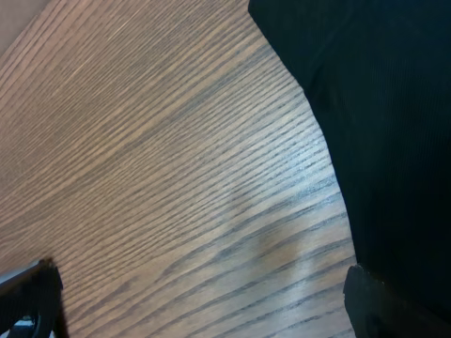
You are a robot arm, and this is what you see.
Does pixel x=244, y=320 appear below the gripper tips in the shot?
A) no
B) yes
B
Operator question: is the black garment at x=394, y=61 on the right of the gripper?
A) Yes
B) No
A
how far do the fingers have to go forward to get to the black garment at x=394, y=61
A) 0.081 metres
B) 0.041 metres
A
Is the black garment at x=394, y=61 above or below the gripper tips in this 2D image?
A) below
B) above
B
